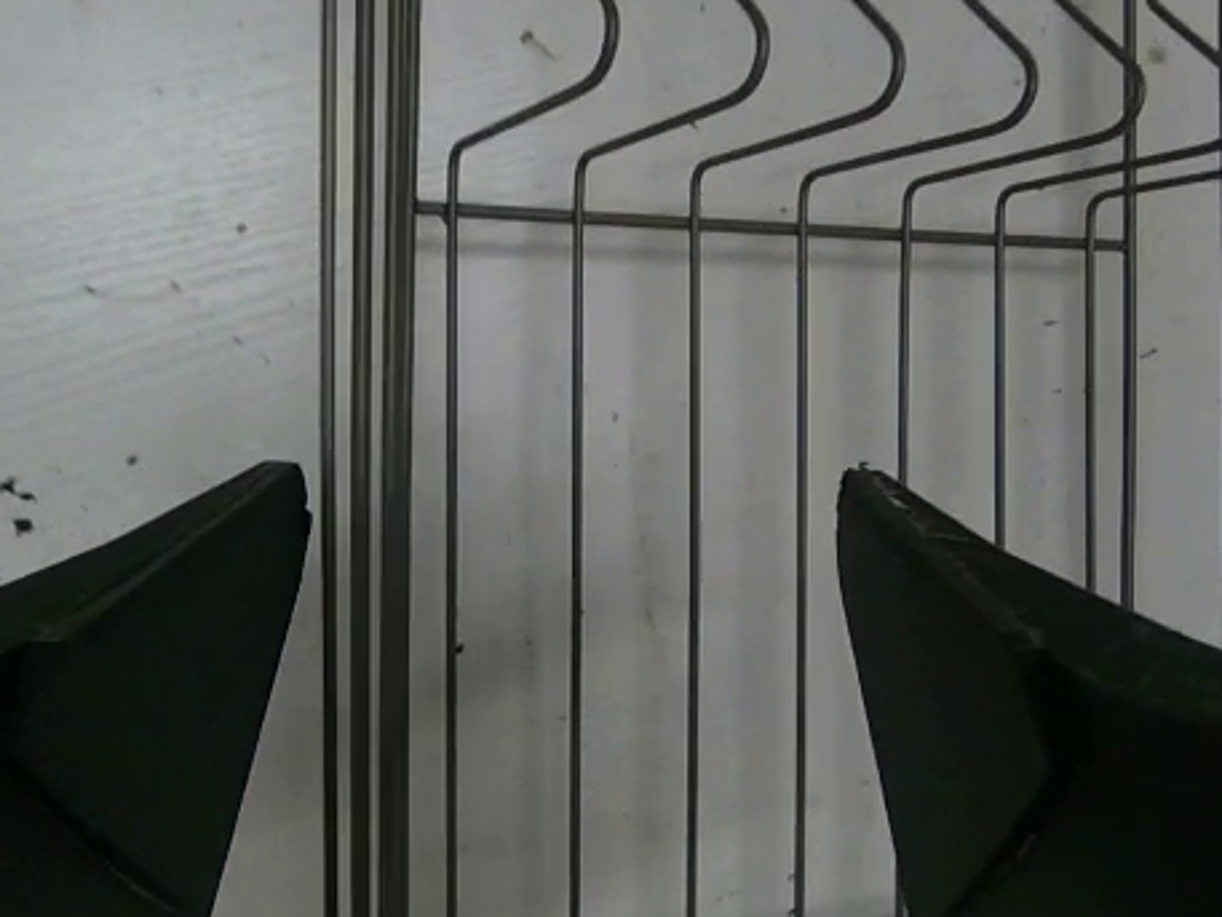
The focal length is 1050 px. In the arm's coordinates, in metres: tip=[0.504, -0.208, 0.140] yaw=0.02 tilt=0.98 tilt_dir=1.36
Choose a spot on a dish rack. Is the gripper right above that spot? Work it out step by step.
Dish rack: pixel (827, 97)
Where the gripper would land: (431, 467)
Gap right in the picture ≈ 0.109 m
Gap up in the picture ≈ 0.104 m
Picture right, in the arm's axes = (cos(yaw), sin(yaw)) = (cos(0.02), sin(0.02)) = (1.000, 0.020)
Picture up, in the arm's axes = (-sin(yaw), cos(yaw)) = (-0.020, 1.000)
Move = gap right × picture right + gap up × picture up = 0.109 × (1.000, 0.020) + 0.104 × (-0.020, 1.000) = (0.107, 0.106) m
Target = tip + move = (0.504, -0.208) + (0.107, 0.106) = (0.611, -0.102) m
Distance to move = √(0.107² + 0.106²) = 0.151 m
Lined up (within 0.02 m)? 0.151 ≥ 0.02, so no
